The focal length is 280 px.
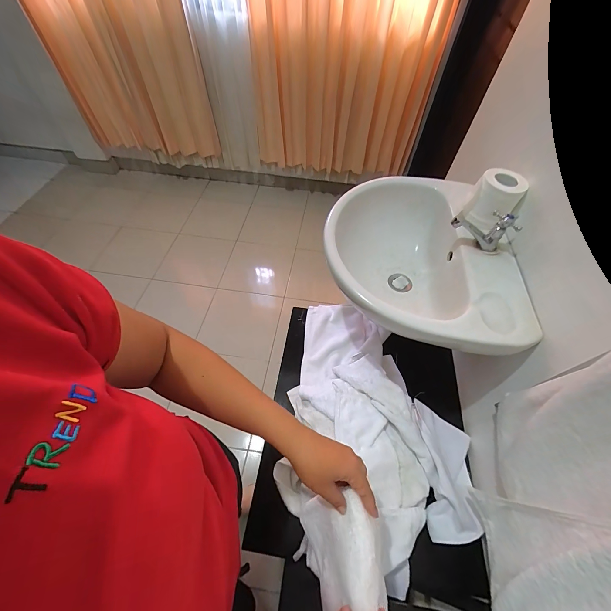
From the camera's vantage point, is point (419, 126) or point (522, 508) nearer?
point (522, 508)

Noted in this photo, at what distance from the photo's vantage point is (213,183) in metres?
2.211

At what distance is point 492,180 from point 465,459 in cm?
63.4

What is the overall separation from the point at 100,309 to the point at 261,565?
117.4 centimetres

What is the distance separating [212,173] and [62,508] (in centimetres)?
235.5

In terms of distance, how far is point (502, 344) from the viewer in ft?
1.629

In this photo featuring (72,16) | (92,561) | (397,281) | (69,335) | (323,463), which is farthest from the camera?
(72,16)

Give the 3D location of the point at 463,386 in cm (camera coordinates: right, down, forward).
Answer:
(41.2, 21.1, 72.8)

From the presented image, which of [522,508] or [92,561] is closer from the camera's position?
[92,561]

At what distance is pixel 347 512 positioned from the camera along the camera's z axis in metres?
0.364

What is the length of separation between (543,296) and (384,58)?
4.839 ft

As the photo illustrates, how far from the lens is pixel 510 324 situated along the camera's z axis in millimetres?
512

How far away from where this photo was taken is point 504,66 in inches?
31.25

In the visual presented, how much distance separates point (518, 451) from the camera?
1.537 feet

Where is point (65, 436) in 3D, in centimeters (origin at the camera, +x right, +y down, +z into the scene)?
(-13.1, 7.1, 15.1)

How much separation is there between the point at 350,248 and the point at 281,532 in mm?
684

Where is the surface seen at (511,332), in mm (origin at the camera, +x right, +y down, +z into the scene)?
(372, 48, 503)

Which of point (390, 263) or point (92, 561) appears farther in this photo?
point (390, 263)

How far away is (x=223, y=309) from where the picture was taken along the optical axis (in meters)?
1.677

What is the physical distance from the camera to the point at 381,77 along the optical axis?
143.7 cm

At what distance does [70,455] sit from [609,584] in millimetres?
543

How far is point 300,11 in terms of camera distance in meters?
1.444

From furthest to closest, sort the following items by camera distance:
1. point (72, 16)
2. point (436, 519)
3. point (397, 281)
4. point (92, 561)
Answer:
point (72, 16), point (397, 281), point (436, 519), point (92, 561)
